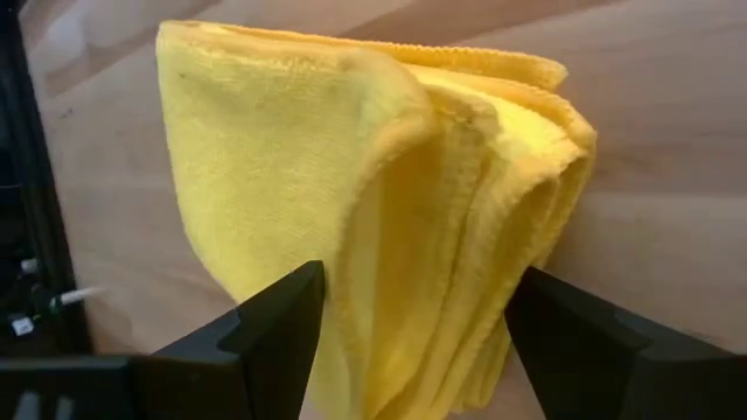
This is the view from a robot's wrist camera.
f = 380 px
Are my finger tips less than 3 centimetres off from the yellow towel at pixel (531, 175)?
no
